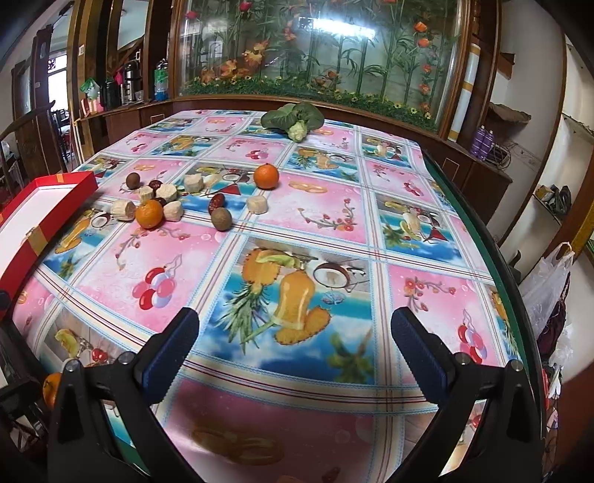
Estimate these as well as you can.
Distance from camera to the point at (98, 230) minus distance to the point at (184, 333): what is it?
11.2 centimeters.
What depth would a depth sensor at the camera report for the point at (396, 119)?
112.4 centimeters.
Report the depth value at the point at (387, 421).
10.5 centimeters.
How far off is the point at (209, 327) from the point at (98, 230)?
19.9 centimeters.
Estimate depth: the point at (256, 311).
16.4 centimeters.
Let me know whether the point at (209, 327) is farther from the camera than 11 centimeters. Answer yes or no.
Yes.
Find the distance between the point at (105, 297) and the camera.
14.4 centimeters.
